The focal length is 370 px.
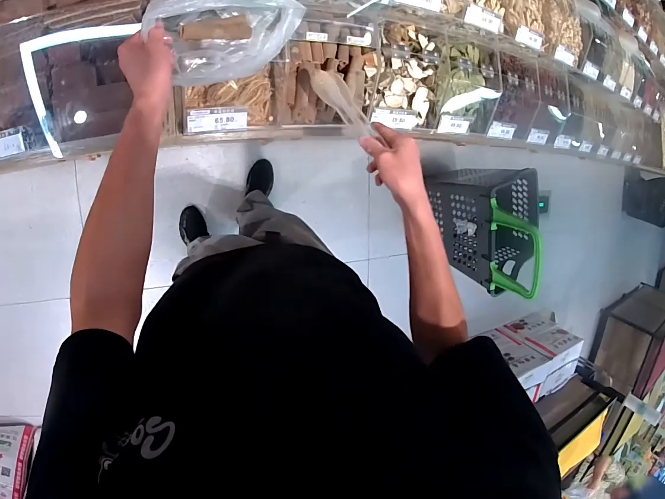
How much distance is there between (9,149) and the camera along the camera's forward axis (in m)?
0.37

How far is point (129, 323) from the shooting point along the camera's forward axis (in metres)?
0.31

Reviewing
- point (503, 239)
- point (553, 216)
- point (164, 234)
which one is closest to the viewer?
point (164, 234)

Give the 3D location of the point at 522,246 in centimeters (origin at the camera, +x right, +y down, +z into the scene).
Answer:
(85.8, -1.8, 147.8)

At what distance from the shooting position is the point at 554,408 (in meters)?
1.78

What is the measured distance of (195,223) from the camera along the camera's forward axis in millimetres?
1268

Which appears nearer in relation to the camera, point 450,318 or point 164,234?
point 450,318

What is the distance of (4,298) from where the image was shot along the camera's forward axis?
39.19 inches

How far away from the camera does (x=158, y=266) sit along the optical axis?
1.31 meters

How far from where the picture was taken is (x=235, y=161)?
1.31 m

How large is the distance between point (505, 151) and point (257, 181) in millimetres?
1309

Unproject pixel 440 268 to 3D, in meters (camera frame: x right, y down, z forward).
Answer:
(0.143, 0.024, 0.465)

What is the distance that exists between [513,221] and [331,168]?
73.6cm

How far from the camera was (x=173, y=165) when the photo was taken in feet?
3.98

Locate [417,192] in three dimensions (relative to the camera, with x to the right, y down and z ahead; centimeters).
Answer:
(11.2, -7.4, 46.5)

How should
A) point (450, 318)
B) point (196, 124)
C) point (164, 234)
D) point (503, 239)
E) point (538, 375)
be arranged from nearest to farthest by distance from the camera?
point (450, 318) < point (196, 124) < point (164, 234) < point (503, 239) < point (538, 375)

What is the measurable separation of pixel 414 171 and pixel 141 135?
0.34 meters

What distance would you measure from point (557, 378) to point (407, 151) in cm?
214.2

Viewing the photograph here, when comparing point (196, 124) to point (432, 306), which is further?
point (196, 124)

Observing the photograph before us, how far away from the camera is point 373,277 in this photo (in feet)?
5.63

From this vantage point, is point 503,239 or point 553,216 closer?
point 503,239

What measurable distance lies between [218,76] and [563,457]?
2.53 metres

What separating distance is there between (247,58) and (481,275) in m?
1.07
